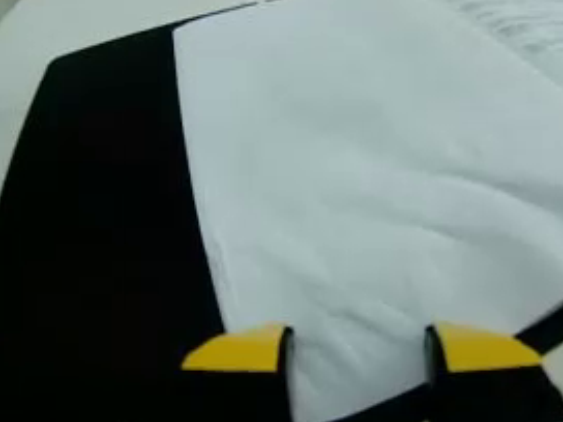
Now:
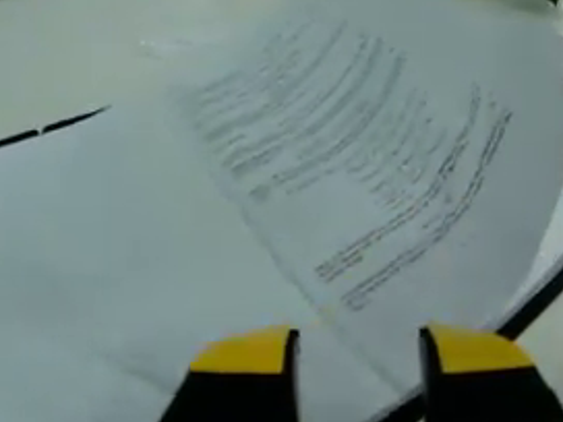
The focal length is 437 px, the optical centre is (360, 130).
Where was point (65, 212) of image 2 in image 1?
[324, 63]
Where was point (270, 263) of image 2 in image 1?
[557, 102]
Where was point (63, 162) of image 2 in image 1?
[302, 27]
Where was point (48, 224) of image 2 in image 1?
[307, 73]
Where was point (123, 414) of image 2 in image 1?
[451, 228]
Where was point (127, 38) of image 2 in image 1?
out of view
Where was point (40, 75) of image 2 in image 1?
out of view
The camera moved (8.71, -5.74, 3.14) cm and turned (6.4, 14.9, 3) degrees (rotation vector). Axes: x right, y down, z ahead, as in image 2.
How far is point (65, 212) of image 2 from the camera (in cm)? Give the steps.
Match in image 1: (324, 63)
Lens distortion: too large to triangulate
Estimated depth ≈ 21.2 cm
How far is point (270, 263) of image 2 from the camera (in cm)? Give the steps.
Match in image 1: (557, 102)
Lens distortion: too large to triangulate
Estimated depth ≈ 19.8 cm
